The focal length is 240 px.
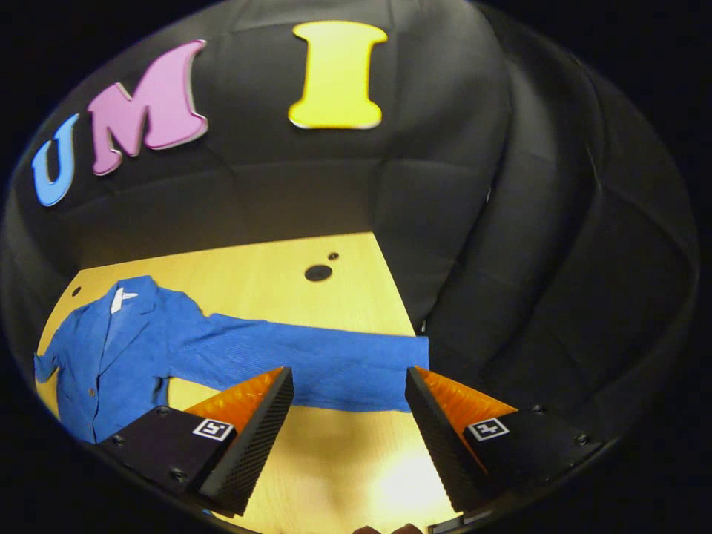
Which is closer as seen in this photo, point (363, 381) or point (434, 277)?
point (363, 381)

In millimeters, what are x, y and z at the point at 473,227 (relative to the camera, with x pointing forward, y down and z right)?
(609, -129, 334)

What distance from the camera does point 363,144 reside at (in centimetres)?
42.2

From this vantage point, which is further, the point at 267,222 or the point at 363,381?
the point at 267,222

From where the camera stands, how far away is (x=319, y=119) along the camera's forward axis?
363 mm

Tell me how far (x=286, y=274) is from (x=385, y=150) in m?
0.358

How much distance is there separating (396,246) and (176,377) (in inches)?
23.59

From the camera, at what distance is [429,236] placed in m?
0.630

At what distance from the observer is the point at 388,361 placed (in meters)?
0.305

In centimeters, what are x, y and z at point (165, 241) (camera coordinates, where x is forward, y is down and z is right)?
(48.6, -8.3, -51.3)

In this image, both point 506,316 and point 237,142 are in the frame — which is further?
point 506,316

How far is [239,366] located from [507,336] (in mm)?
652

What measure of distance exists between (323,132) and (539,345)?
2.376 feet

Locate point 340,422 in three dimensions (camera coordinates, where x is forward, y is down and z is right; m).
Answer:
(0.229, 0.212, -0.017)

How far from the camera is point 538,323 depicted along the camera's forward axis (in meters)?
0.436

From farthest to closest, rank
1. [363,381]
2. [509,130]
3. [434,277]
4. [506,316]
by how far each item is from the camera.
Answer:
[434,277] → [506,316] → [509,130] → [363,381]

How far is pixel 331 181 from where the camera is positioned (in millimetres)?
475

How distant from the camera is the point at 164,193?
388 millimetres

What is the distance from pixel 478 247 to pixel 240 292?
1.976ft

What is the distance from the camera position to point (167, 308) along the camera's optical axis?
34.1cm

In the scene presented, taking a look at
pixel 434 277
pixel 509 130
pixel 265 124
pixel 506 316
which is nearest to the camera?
pixel 265 124

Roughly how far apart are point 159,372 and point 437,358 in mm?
864

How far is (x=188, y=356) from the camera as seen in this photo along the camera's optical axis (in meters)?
0.274
